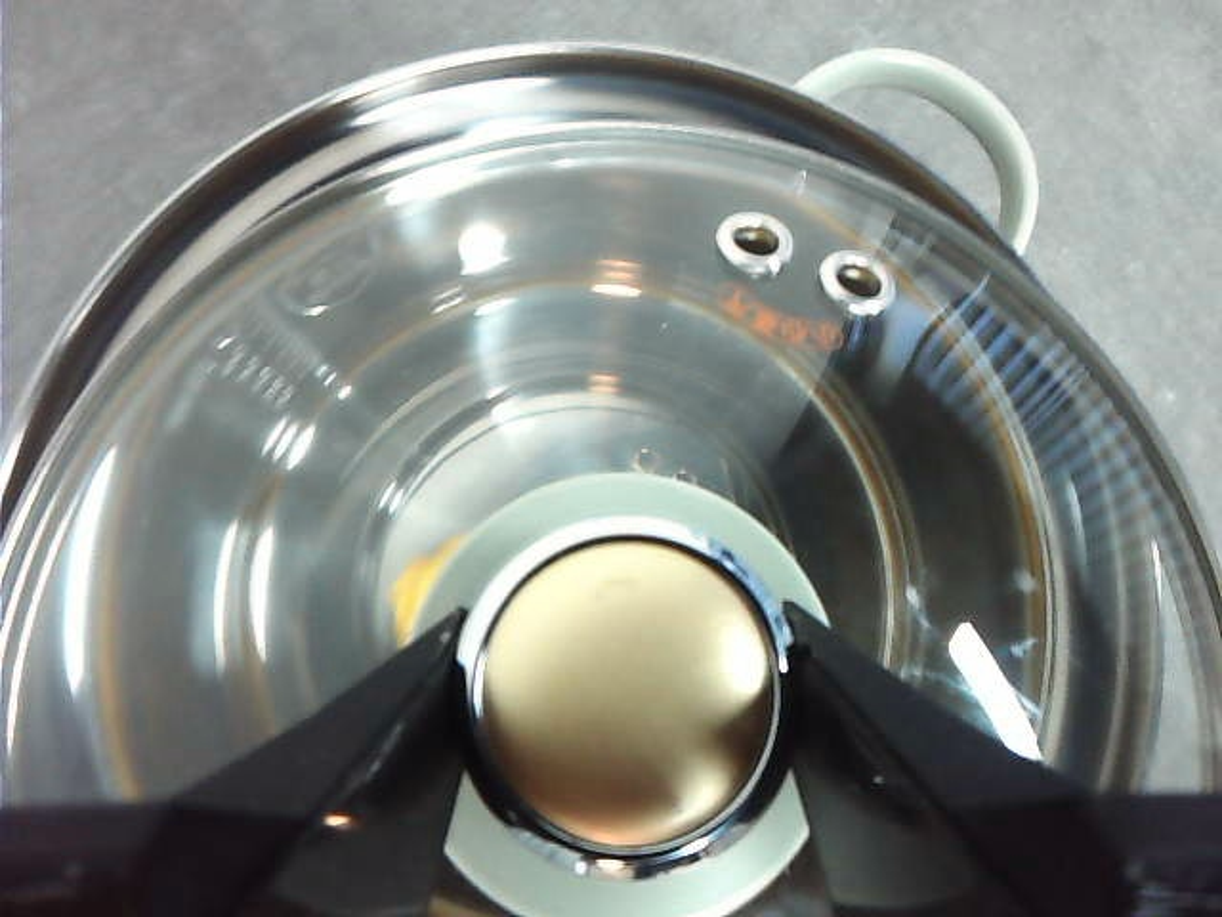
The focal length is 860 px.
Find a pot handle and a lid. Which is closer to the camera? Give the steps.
Pot handle: pixel (875, 67), depth ~ 22.3 cm
Lid: pixel (210, 558), depth ~ 15.3 cm
Comparison: 15.3 < 22.3
Closer to the camera: lid
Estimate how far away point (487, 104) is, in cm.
16.8
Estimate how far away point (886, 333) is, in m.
0.165
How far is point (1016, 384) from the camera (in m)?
0.165
